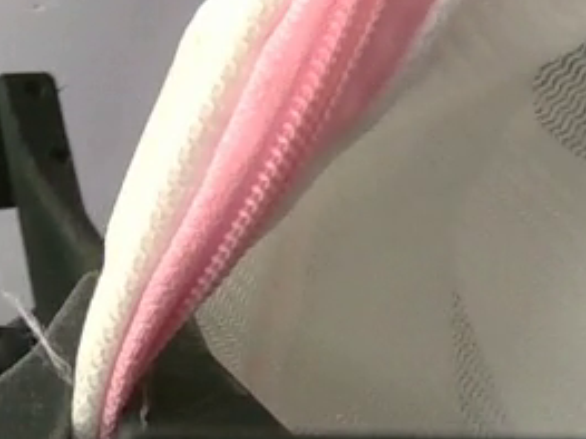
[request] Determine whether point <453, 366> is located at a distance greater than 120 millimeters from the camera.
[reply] yes
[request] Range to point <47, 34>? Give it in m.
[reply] 0.774
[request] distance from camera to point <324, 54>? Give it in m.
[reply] 0.100
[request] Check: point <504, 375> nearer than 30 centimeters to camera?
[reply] yes
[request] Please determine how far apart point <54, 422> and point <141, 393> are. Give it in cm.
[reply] 1.1
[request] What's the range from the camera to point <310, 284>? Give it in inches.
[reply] 6.8
